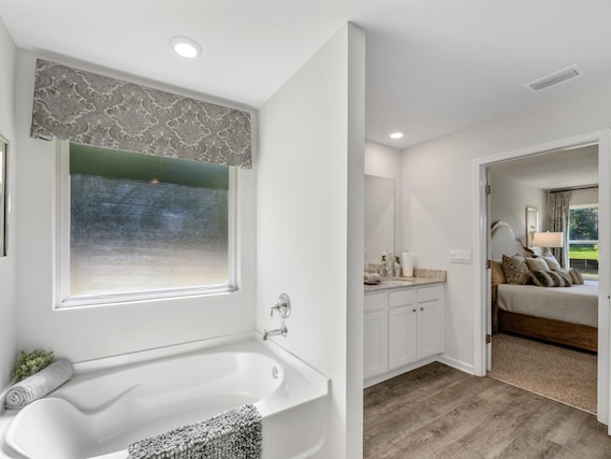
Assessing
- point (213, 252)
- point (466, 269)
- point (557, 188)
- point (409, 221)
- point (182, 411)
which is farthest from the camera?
point (557, 188)

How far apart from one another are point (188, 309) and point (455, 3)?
2.42 m

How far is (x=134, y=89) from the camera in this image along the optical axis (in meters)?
2.01

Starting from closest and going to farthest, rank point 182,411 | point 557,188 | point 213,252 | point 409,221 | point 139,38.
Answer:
point 139,38, point 182,411, point 213,252, point 409,221, point 557,188

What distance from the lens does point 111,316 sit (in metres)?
1.96

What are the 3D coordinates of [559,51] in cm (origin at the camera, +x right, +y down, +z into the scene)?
(152, -106, 174)

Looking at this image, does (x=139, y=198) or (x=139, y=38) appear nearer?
(x=139, y=38)

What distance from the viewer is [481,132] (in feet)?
9.31

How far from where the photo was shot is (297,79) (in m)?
1.95

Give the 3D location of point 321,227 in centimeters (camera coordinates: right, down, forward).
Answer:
(9, -1, 170)

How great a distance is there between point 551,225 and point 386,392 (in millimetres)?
5841

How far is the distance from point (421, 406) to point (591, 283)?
451 cm

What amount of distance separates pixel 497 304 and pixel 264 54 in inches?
171

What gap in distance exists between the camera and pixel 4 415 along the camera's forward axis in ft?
4.59

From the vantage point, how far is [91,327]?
1.90 meters

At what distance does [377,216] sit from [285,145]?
1.67m

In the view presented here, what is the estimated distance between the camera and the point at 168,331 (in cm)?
213

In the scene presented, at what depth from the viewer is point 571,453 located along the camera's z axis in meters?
1.80

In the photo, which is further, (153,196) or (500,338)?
(500,338)

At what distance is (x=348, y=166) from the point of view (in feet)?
4.94

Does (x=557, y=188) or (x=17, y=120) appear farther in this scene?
(x=557, y=188)

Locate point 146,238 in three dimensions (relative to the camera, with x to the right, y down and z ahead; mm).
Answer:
(-1160, 64, 2182)

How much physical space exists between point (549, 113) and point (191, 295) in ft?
10.5
